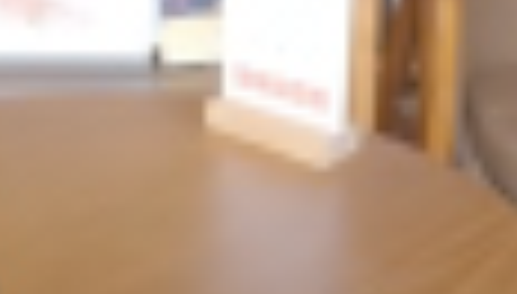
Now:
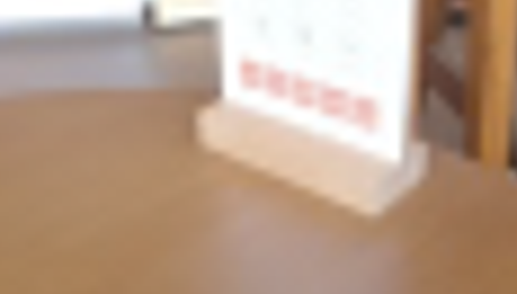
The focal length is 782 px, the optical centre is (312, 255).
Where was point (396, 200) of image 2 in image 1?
[341, 158]
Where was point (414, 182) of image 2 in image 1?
[355, 147]
